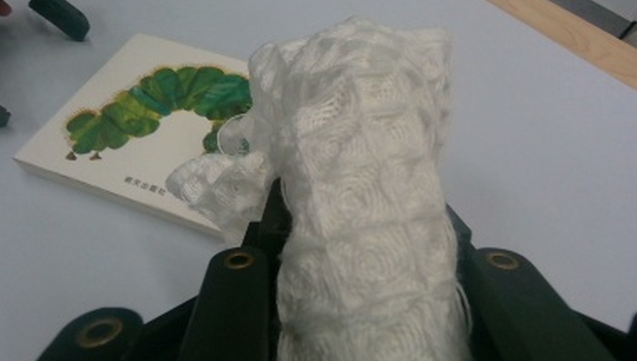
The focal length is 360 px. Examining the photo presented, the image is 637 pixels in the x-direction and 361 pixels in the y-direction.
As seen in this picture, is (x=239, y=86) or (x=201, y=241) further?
(x=239, y=86)

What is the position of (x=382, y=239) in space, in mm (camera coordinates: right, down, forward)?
(12, 11, 68)

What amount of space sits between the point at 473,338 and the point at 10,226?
0.244 m

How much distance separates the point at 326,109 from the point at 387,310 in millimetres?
43

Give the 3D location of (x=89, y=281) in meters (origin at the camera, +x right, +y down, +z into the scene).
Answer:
(-0.120, 0.053, 0.188)

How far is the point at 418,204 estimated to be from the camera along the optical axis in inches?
2.85

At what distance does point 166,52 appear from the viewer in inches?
10.42

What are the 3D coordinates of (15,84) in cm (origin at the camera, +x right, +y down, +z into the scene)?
(-22.1, -7.0, 26.2)

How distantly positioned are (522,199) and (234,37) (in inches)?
9.82

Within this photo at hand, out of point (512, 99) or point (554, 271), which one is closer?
point (554, 271)

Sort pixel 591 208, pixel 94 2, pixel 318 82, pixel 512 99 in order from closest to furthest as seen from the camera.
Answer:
1. pixel 318 82
2. pixel 591 208
3. pixel 512 99
4. pixel 94 2

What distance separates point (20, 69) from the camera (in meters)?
0.270

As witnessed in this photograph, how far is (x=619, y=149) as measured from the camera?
25.9 cm

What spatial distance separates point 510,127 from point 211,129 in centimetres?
21.0

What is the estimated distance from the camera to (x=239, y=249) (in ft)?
0.251

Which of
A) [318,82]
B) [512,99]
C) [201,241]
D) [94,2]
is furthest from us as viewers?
[94,2]

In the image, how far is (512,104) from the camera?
0.277 meters

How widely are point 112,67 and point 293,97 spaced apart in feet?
0.708

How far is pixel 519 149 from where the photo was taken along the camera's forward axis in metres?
0.253

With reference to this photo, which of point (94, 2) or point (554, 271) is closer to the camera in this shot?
point (554, 271)

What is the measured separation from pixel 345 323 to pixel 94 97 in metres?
0.245

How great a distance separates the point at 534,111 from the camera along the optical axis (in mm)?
275

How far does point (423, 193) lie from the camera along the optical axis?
7.4 centimetres
